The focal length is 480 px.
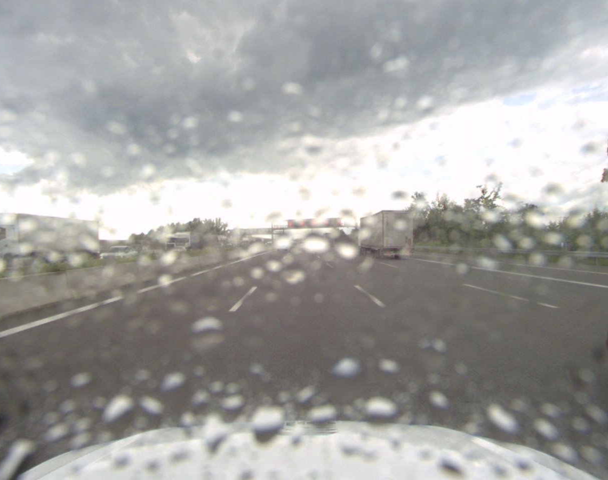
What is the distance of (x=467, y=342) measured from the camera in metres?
7.41

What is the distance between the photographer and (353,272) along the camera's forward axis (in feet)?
78.7

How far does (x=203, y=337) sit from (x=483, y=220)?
235 ft

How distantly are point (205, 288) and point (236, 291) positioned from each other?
5.82 ft

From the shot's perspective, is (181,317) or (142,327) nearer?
(142,327)

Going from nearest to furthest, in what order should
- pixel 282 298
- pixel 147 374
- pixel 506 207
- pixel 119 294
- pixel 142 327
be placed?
1. pixel 147 374
2. pixel 142 327
3. pixel 282 298
4. pixel 119 294
5. pixel 506 207

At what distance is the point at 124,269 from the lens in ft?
58.4

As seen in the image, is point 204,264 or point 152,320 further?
point 204,264

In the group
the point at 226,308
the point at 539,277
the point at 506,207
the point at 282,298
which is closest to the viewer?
the point at 226,308

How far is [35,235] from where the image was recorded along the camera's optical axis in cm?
3623

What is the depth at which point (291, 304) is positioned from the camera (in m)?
12.1

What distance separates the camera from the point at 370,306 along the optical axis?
37.6ft

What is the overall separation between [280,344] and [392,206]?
32.2 meters

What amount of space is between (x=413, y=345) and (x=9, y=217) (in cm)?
3470

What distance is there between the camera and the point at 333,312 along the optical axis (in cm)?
1082

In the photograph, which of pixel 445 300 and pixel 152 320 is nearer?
pixel 152 320

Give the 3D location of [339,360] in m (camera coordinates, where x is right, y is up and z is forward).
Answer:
(0.44, -1.54, 6.31)

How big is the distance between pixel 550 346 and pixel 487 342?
83cm

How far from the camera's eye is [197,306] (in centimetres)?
1161

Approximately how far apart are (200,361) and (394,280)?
13325mm

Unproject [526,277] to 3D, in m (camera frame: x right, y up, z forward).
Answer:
(8.74, -1.46, 19.46)

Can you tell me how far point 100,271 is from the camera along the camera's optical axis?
15.6 metres

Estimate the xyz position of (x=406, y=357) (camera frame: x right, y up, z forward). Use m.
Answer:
(1.32, -1.52, 6.42)
